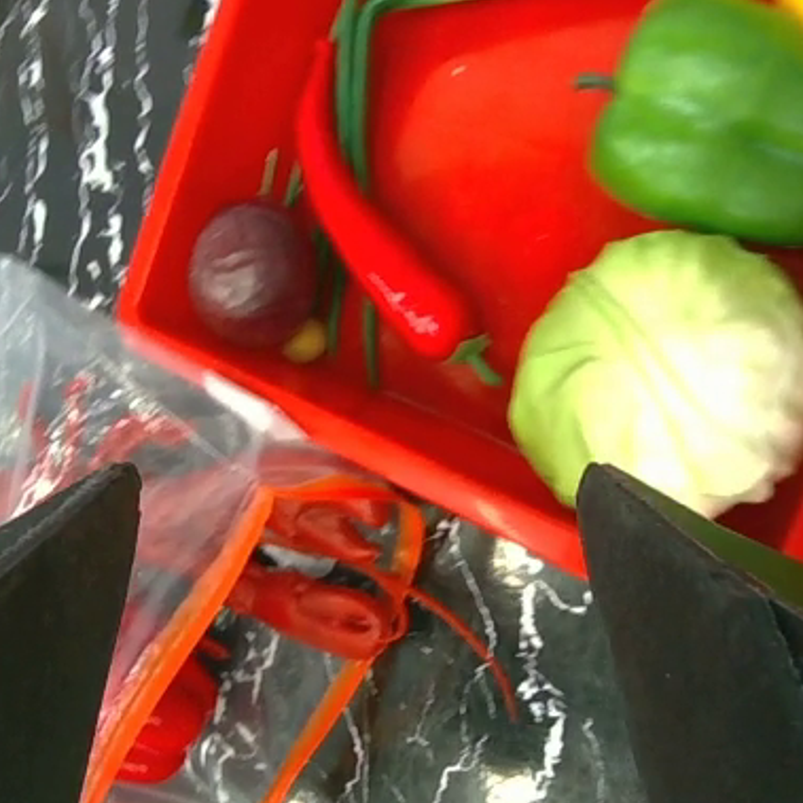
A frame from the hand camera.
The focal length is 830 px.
If the image were rotated 180 degrees, which side of the red chili at (x=426, y=310) would the green pepper at (x=736, y=130) be on, right or left?
Answer: left
If this photo is mirrored horizontally, which side of the red chili at (x=426, y=310) will the green pepper at (x=736, y=130) be on, right or left?
Answer: left
Measuring in pixels up from the bottom edge of the photo, is the red chili at (x=426, y=310) at a lesser height than the green pepper at (x=736, y=130)?
Answer: yes
If y increases upward from the bottom of the image, is the y of the green pepper at (x=736, y=130) minus the y of the red chili at (x=426, y=310) negative or positive?
Answer: positive
